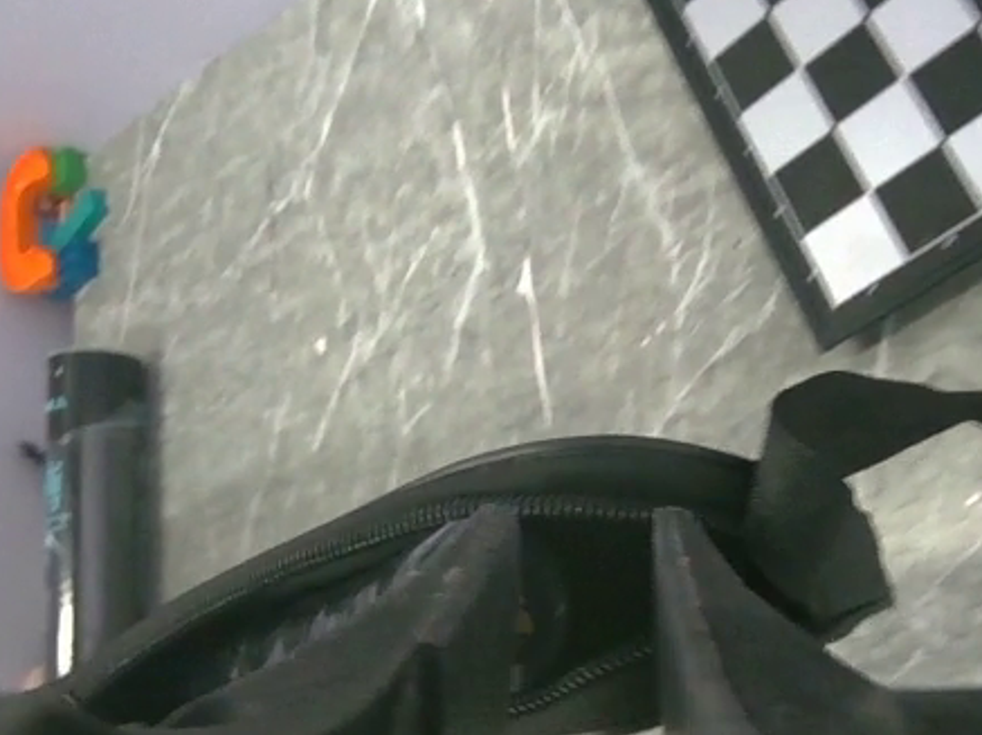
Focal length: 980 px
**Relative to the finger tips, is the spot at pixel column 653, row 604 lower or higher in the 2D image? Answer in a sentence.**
In the 2D image, the spot at pixel column 653, row 604 appears lower than the finger tips.

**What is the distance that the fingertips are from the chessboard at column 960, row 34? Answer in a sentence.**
The fingertips are 34 cm from the chessboard.

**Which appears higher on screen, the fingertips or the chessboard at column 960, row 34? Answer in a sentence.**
The chessboard at column 960, row 34 is higher in the picture.

